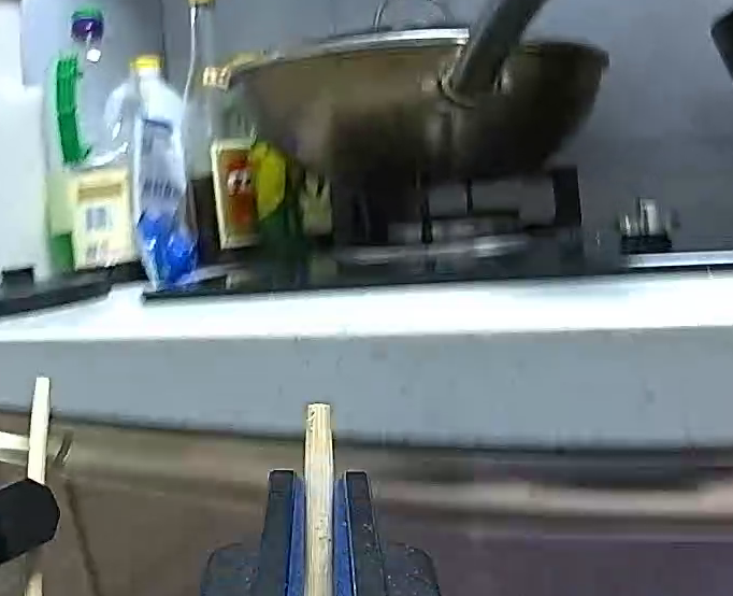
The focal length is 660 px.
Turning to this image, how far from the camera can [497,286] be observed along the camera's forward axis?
296 mm

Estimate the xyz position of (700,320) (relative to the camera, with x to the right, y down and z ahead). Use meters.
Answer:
(0.109, 0.006, 0.197)

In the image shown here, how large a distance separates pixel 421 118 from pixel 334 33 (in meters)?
0.45

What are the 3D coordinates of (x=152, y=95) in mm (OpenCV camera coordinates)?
(-228, -221, 667)

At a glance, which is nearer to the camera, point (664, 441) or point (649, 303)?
point (664, 441)

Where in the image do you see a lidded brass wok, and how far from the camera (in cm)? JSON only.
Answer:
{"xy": [411, 114], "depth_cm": 45.8}

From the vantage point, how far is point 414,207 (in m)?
0.60

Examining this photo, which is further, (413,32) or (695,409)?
(413,32)

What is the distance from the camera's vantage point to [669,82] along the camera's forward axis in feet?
2.25

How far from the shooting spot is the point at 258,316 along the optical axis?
298 millimetres

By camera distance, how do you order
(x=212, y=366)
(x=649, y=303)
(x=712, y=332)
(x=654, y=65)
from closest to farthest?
(x=712, y=332), (x=649, y=303), (x=212, y=366), (x=654, y=65)

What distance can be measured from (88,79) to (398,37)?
332mm

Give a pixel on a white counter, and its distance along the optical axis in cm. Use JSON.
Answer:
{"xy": [518, 340], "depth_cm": 22.1}

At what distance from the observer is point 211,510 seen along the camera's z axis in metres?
0.30

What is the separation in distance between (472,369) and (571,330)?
0.04 meters

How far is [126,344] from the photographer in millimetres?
295

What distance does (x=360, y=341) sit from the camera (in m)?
0.24

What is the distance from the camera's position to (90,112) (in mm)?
577
